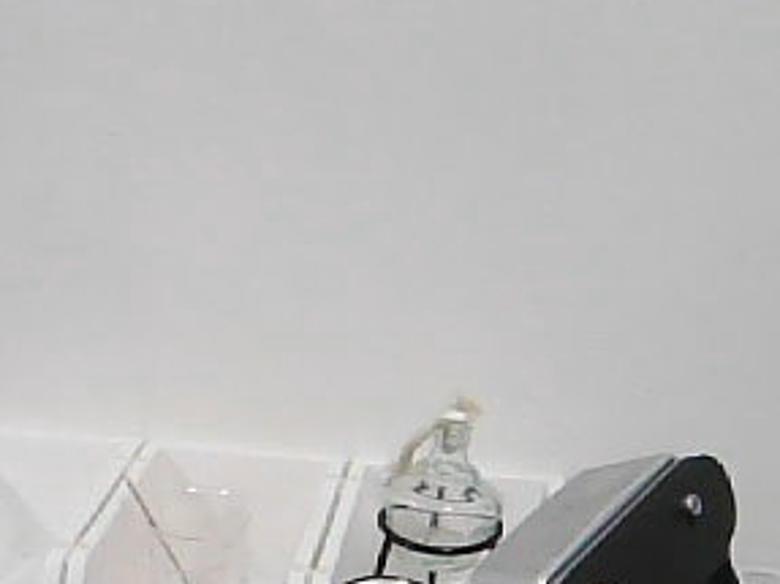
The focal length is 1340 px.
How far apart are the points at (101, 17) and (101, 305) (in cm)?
20.4
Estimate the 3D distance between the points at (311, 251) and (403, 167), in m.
0.089
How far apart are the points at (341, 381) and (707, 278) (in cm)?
26.3
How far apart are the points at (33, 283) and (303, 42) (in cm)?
26.9
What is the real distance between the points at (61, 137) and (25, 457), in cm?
24.9
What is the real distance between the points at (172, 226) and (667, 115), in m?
0.345
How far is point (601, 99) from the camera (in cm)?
86.2
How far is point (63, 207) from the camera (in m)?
0.973
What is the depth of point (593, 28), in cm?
84.7
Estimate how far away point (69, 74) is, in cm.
92.8
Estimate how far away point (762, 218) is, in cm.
87.3
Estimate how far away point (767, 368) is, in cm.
91.2
